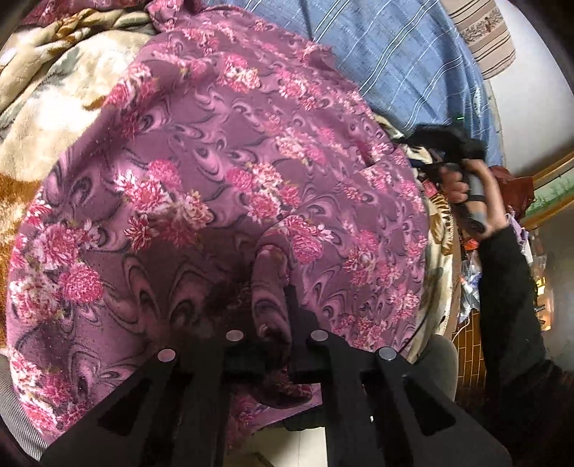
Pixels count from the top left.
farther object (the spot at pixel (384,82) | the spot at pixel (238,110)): spot at pixel (384,82)
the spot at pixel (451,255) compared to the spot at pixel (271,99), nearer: spot at pixel (271,99)
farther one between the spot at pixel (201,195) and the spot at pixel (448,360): spot at pixel (448,360)
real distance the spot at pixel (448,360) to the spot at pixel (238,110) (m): 0.490
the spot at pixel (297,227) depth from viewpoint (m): 0.146
